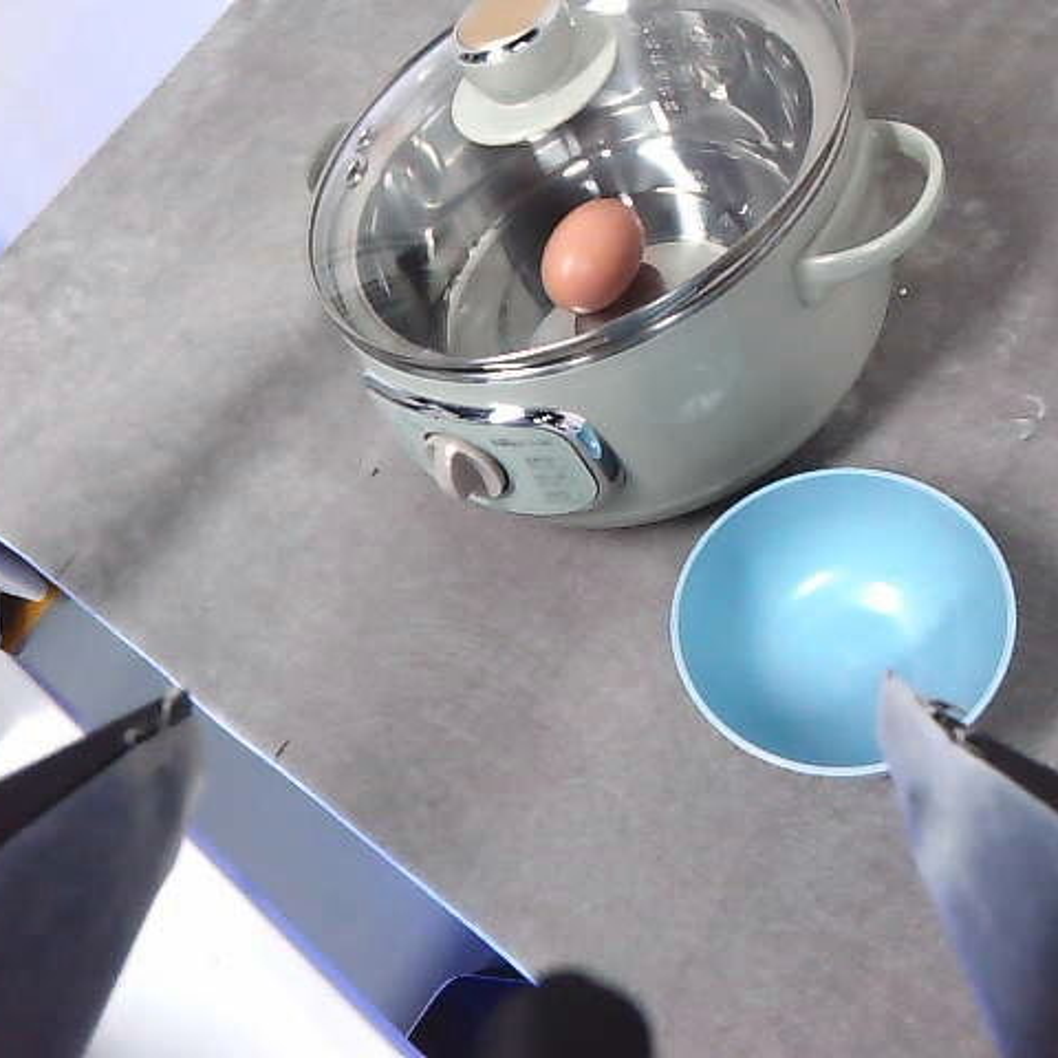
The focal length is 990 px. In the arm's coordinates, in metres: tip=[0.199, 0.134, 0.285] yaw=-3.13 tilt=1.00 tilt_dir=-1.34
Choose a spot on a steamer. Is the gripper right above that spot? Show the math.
Steamer: pixel (708, 400)
Spot straight below the gripper: (793, 1018)
Gap right in the image ≈ 0.006 m (measured in the arm's xy plane; from this camera angle, the point appears left of the landing spot)
Gap up in the image ≈ 0.198 m
Image right, in the arm's axes = (cos(yaw), sin(yaw)) = (cos(-3.13), sin(-3.13)) = (-1.000, -0.012)
Image up, in the arm's axes = (-sin(yaw), cos(yaw)) = (0.012, -1.000)
Move = gap right × image right + gap up × image up = 0.006 × (-1.000, -0.012) + 0.198 × (0.012, -1.000) = (-0.004, -0.198) m
Target = tip + move = (0.199, 0.134) + (-0.004, -0.198) = (0.195, -0.064) m
Distance to move = √((-0.004)² + (-0.198)²) = 0.198 m
Lined up (within 0.02 m)? 0.198 ≥ 0.02, so no
